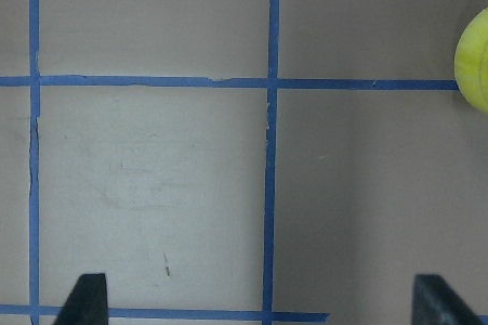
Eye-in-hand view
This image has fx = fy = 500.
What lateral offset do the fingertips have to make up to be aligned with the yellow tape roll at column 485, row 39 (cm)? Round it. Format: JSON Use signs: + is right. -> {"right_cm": 23}
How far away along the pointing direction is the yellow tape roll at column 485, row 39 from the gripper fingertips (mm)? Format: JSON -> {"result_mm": 303}
